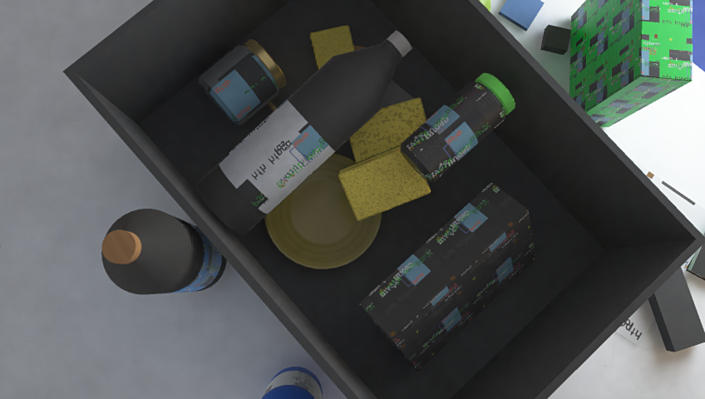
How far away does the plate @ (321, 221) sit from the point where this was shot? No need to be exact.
85 cm from the camera.
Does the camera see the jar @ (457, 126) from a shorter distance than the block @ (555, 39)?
yep
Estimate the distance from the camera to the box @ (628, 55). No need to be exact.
Looks like 72 cm.
